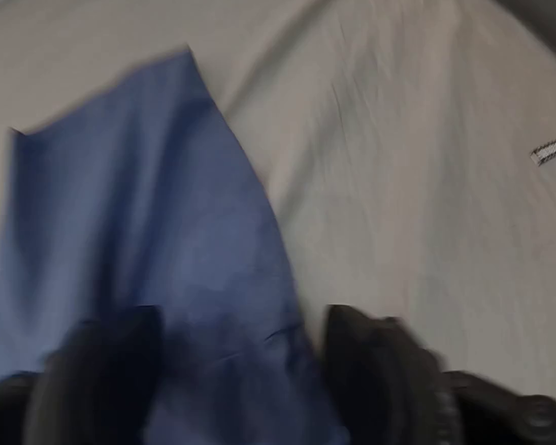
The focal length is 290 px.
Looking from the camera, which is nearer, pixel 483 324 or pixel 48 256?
pixel 483 324

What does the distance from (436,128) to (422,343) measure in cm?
12.0

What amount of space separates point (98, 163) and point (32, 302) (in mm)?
116

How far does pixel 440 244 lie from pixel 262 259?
9.5cm

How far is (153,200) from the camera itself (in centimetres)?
17.6

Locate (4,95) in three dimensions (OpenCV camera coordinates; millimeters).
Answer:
(-284, -122, 184)

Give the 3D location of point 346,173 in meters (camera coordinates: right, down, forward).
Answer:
(0.035, -0.024, 0.143)

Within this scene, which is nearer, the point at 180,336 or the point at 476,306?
the point at 476,306

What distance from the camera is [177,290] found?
0.16 meters

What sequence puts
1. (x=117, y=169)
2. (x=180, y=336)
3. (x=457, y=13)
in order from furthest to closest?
1. (x=457, y=13)
2. (x=117, y=169)
3. (x=180, y=336)

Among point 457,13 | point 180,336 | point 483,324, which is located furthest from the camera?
point 457,13

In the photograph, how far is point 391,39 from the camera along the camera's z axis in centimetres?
18.3

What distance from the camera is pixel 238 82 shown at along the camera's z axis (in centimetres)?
16.8

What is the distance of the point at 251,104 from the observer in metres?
0.16

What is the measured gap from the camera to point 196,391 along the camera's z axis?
13.7 centimetres

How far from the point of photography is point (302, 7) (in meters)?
0.20

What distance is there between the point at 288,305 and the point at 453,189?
10.8 cm

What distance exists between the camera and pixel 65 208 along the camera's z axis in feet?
0.58

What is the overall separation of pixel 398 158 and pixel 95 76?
23.0 centimetres

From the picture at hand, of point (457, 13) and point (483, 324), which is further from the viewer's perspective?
point (457, 13)

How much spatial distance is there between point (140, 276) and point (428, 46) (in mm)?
269

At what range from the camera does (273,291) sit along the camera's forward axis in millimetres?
156

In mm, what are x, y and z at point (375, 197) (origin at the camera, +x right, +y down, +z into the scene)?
(48, -11, 138)
